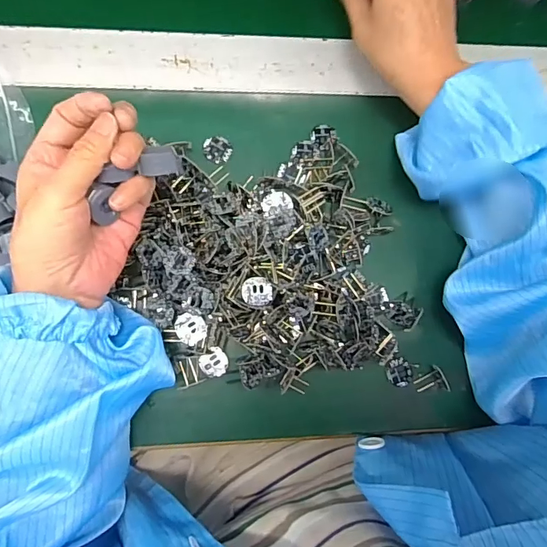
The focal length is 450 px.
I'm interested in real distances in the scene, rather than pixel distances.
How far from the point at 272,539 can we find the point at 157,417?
128mm

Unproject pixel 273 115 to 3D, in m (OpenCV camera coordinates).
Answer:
(0.000, -0.136, 0.399)

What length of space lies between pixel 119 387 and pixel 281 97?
10.73 inches

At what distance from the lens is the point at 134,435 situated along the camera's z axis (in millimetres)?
361

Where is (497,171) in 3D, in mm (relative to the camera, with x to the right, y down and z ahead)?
(172, -78, 349)

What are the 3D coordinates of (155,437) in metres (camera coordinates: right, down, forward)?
(-0.097, 0.134, 0.367)

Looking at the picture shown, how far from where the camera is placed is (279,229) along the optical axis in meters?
0.362

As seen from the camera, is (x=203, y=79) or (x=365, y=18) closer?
(x=365, y=18)

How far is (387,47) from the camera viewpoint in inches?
13.73

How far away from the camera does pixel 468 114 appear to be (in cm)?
33.0

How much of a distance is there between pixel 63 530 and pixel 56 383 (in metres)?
0.107

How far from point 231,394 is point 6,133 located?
0.279 metres

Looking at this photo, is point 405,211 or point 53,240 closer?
point 53,240

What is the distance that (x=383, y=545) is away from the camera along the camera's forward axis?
0.267 meters

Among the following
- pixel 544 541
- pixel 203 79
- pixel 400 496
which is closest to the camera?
pixel 544 541

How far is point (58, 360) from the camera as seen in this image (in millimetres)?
294

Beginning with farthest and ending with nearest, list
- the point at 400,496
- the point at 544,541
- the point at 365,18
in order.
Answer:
1. the point at 365,18
2. the point at 400,496
3. the point at 544,541

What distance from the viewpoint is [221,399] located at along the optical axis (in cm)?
37.5

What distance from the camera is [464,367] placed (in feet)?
1.306

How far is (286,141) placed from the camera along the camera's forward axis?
15.70 inches

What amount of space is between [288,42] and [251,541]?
0.404 m

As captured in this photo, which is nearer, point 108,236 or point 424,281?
point 108,236

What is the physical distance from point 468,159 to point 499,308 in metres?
0.115
